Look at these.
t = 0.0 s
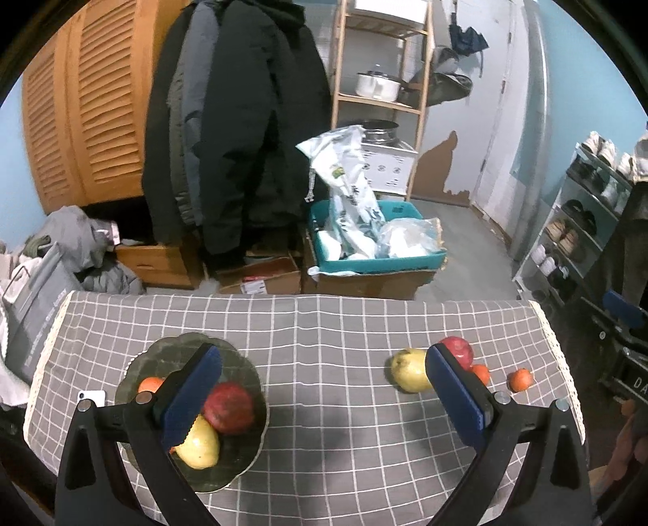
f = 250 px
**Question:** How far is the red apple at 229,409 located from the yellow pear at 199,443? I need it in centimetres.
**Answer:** 6.1 cm

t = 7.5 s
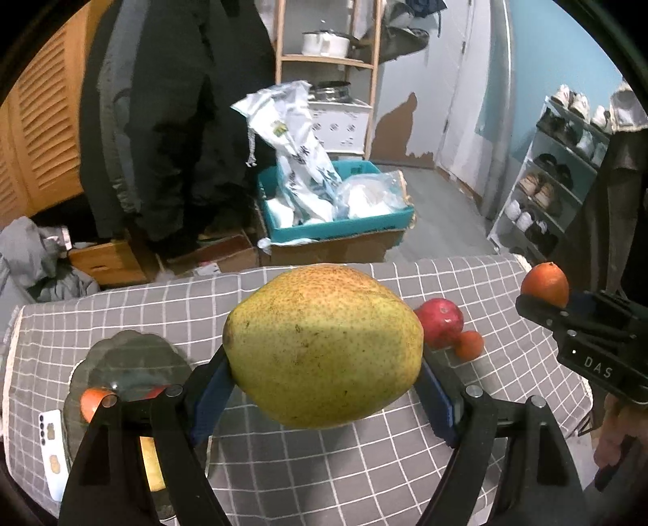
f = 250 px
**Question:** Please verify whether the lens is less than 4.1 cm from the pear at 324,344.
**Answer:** No

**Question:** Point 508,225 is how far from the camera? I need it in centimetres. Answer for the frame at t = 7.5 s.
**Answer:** 103.1 cm

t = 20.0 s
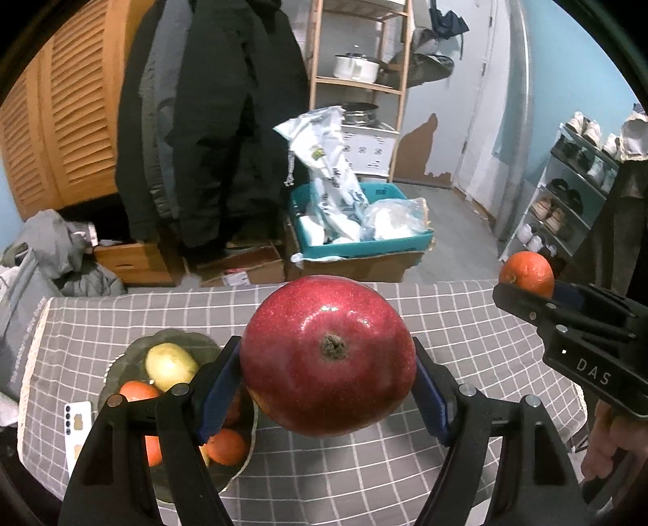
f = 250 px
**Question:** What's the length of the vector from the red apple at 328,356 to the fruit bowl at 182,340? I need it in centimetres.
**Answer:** 30.8 cm

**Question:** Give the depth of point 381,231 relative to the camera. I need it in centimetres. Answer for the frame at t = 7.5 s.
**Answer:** 57.5 cm

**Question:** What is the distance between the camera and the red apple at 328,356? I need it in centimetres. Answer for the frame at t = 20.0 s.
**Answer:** 7.4 cm

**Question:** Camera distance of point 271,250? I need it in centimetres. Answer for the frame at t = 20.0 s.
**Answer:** 80.3 cm

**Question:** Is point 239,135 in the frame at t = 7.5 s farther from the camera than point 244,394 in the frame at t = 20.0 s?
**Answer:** Yes

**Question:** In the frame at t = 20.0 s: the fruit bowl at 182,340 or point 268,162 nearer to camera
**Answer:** The fruit bowl at 182,340

